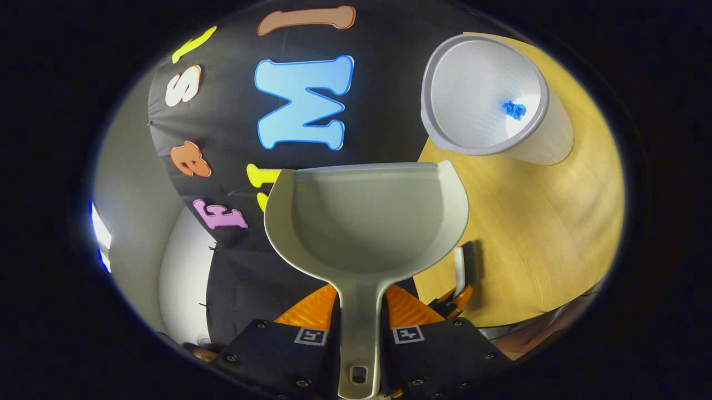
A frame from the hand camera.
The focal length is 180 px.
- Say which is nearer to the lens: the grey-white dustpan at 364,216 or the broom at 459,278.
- the grey-white dustpan
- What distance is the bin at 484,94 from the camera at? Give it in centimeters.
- around 25.8 cm
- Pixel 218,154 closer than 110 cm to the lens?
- yes
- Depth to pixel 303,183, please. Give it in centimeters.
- around 19.8 cm
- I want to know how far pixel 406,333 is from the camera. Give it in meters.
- around 0.063 m
